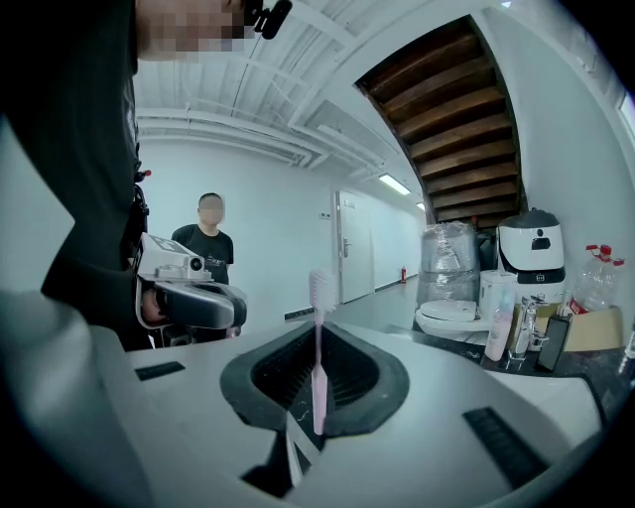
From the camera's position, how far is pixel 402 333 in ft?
1.567

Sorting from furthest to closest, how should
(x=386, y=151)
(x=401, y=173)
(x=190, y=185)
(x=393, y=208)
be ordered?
(x=393, y=208) → (x=401, y=173) → (x=386, y=151) → (x=190, y=185)

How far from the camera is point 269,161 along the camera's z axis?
6.082 feet

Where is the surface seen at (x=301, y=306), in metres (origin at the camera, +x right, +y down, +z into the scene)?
(-0.257, 0.767, 2.075)

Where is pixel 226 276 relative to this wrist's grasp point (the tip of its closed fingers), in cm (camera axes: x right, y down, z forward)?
(-66.6, 11.9, 87.9)

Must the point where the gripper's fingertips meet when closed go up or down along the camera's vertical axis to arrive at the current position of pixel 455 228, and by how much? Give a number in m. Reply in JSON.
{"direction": "up", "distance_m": 0.258}

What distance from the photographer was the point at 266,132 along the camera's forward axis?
1.357 m

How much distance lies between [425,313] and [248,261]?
183.2 centimetres

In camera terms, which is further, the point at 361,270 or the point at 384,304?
the point at 361,270

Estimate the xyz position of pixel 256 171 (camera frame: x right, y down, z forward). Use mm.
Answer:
(-830, -1087, 1763)

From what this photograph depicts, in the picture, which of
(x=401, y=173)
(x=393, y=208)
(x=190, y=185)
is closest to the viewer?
(x=190, y=185)

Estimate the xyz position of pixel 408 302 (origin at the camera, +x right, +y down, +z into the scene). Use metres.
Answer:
(1.631, 0.902, 2.431)

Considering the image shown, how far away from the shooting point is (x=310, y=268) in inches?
85.58

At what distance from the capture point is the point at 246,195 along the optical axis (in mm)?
1704

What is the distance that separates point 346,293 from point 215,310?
2.599 metres

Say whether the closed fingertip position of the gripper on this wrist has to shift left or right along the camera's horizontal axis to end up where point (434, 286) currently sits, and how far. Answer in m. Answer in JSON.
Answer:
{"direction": "right", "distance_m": 1.046}

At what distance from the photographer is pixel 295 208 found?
81.50 inches

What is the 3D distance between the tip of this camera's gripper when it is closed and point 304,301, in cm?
211.0

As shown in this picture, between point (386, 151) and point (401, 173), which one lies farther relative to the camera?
point (401, 173)

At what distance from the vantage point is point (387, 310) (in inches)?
87.91

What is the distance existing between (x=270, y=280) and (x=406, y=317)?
2018 millimetres

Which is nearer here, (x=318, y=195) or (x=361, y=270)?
(x=318, y=195)

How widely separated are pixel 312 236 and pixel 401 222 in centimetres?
277.0

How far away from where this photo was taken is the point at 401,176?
9.279 ft

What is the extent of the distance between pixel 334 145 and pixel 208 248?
191.5cm

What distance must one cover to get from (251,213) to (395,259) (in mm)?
3240

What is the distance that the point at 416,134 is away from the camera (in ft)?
3.812
